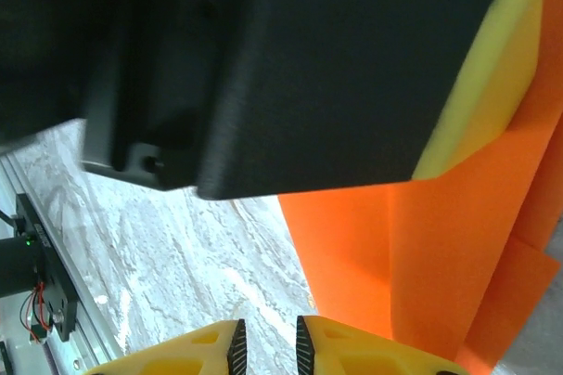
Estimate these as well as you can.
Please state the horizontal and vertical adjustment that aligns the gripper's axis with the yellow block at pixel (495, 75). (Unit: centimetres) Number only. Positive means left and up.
[-3.5, 6.5]
